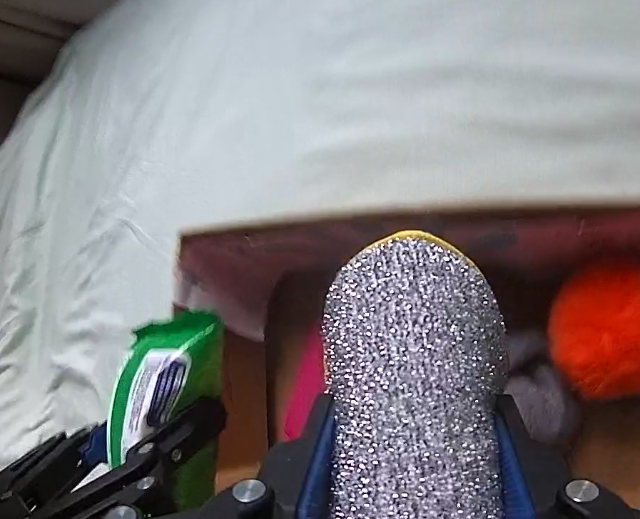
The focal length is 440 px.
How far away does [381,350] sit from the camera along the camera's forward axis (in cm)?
10.8

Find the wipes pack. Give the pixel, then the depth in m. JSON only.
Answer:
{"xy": [160, 381], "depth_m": 0.163}

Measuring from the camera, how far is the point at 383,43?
0.319m

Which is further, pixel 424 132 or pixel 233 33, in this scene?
pixel 233 33

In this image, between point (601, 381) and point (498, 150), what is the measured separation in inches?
6.16

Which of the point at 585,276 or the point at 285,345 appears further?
the point at 285,345

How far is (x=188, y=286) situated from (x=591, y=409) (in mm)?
256

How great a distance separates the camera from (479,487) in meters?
0.077

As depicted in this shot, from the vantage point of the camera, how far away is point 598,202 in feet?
0.451

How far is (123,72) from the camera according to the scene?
0.604m

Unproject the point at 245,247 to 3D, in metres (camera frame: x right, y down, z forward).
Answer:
(-0.047, -0.008, 0.275)

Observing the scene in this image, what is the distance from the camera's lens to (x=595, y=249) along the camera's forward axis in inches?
6.59

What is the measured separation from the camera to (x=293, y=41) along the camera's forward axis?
1.244ft

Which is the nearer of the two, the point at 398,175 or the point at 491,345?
the point at 491,345

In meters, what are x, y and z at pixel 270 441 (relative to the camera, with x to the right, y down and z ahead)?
(-0.042, 0.137, 0.315)

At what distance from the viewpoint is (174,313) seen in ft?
0.896

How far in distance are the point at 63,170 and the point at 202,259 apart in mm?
577

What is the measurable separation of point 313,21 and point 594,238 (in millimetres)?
326

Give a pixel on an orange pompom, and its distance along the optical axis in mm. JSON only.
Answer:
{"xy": [620, 331], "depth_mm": 151}
